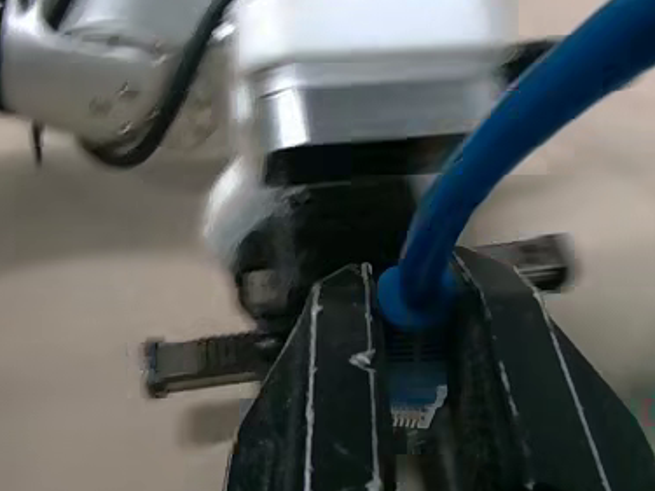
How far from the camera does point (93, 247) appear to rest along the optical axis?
22.5cm

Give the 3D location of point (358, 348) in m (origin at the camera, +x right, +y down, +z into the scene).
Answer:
(0.003, 0.011, 0.073)

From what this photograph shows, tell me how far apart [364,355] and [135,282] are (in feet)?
0.507

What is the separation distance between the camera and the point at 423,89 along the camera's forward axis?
11.7 centimetres

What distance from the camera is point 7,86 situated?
0.625ft

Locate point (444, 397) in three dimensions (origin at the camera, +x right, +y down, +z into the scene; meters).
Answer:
(0.015, 0.020, 0.091)

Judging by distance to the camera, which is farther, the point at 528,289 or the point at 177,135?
the point at 177,135

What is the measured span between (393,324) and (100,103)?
0.446ft

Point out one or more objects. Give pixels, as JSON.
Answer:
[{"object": "blue cable", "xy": [631, 28]}]

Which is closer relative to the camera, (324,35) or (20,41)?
(324,35)

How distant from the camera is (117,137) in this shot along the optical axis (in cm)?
19.8

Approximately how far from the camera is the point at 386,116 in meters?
0.117

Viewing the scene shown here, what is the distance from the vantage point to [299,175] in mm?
127

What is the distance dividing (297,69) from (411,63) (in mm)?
19

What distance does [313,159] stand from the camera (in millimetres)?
123

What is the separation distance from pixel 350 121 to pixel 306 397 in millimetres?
61

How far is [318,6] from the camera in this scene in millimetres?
114

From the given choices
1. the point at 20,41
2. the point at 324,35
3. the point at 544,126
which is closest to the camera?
the point at 544,126
